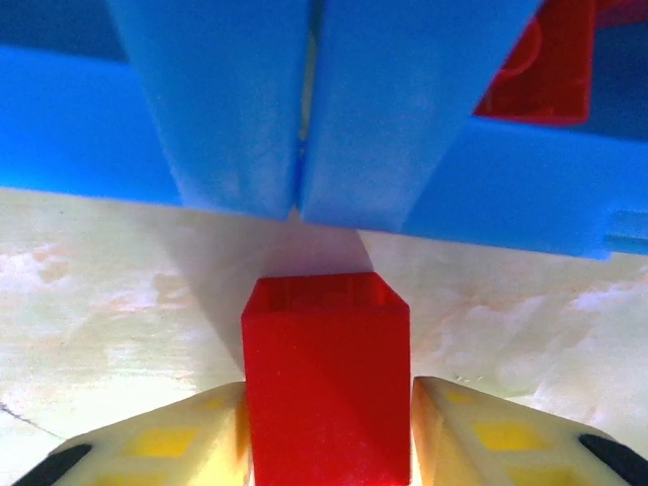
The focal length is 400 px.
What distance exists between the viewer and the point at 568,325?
11.1cm

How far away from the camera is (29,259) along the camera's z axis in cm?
9.8

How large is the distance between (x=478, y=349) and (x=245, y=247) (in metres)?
0.070

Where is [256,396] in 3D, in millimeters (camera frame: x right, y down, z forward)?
(-13, 28, 73)

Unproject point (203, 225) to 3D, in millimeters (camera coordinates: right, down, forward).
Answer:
(-31, -5, 100)

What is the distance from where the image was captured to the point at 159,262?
100mm

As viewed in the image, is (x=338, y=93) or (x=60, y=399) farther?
(x=60, y=399)

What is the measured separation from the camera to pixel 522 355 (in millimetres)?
111

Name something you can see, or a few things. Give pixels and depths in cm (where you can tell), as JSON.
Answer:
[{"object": "red brick", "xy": [326, 385], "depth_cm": 7.3}, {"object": "tray", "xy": [91, 122]}]

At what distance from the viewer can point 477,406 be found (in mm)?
73

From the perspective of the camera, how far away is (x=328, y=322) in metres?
0.072

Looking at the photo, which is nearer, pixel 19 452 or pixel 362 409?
pixel 362 409

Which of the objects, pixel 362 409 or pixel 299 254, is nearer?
pixel 362 409

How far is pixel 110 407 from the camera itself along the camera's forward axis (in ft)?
0.344

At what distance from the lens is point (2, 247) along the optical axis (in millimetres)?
97

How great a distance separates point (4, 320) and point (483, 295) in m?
0.126

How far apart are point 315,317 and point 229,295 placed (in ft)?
0.127

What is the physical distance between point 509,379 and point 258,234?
0.268 ft
